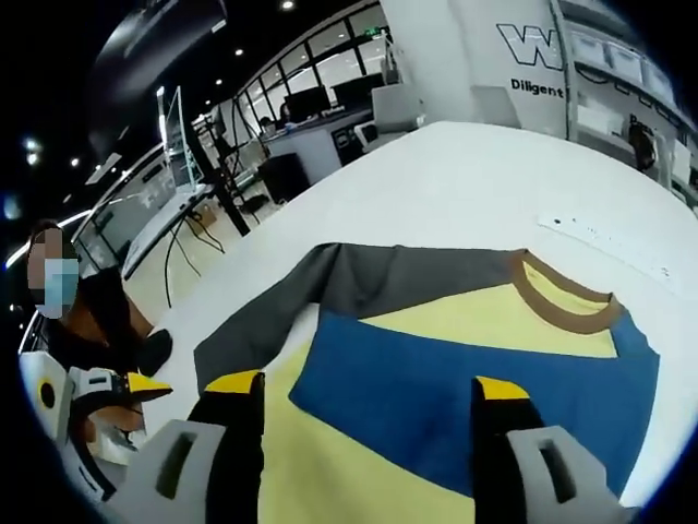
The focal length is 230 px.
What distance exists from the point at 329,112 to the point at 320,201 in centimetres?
247.1

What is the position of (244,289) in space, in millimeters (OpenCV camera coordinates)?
(-167, 23, 295)

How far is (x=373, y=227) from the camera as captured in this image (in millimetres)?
312

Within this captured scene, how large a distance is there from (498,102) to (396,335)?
1.915 meters

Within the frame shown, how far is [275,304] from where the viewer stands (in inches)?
9.86

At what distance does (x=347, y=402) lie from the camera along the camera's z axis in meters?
0.155

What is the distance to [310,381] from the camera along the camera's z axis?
0.175m

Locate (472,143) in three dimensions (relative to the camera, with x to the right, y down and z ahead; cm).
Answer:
(28.8, -34.1, 48.3)

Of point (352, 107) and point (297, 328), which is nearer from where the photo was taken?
point (297, 328)

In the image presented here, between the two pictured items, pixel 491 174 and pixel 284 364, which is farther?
pixel 491 174

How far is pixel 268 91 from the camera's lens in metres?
3.578

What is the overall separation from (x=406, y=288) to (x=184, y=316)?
35.4cm

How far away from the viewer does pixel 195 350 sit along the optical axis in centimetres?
23.4

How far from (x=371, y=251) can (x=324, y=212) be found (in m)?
0.159

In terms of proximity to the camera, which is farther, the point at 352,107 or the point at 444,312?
the point at 352,107

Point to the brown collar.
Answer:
(567,305)

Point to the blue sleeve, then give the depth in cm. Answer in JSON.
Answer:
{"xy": [436, 404], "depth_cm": 13.6}

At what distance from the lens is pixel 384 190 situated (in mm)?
387

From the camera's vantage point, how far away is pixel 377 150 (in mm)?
585
